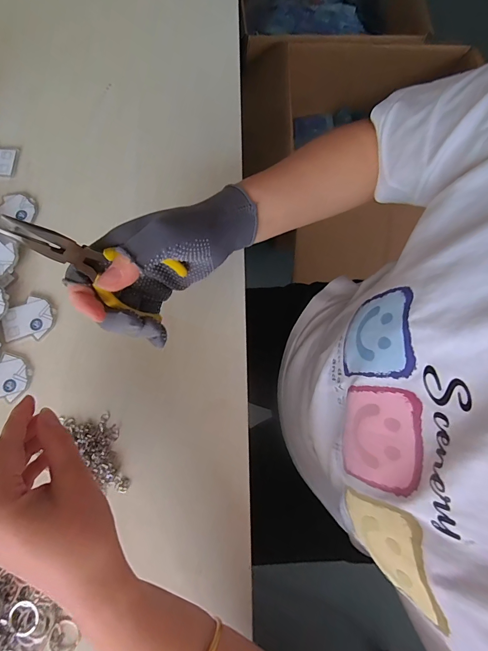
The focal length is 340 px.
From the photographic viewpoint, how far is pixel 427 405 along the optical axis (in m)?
0.222

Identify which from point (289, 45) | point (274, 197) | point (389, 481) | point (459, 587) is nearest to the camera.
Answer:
point (459, 587)

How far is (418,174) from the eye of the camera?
0.894ft

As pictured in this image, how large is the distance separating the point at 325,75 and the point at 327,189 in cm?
94.6

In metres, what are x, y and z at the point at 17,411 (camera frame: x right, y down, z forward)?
(-0.166, 0.061, 0.253)

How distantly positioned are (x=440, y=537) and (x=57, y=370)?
1.107ft

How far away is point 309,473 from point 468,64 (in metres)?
1.264

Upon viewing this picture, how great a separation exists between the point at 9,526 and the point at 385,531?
0.728ft

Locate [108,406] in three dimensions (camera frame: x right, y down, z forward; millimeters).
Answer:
(-136, 78, 346)

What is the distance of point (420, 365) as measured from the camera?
0.736 feet

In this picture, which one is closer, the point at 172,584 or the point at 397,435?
the point at 397,435

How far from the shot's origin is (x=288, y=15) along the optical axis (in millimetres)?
1017

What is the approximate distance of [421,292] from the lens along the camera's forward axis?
222mm

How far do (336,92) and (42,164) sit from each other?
101.7cm

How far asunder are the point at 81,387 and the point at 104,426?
0.148 feet

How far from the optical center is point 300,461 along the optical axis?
17.28 inches

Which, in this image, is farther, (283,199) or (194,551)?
(194,551)

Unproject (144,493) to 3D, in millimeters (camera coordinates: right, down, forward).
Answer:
(-95, 154, 336)

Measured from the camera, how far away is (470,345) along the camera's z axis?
202 millimetres

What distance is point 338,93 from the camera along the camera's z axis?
3.440 ft

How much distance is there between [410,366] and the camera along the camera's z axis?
22.9 cm

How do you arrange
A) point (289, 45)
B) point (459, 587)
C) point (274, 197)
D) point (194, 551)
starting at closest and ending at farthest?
1. point (459, 587)
2. point (274, 197)
3. point (194, 551)
4. point (289, 45)
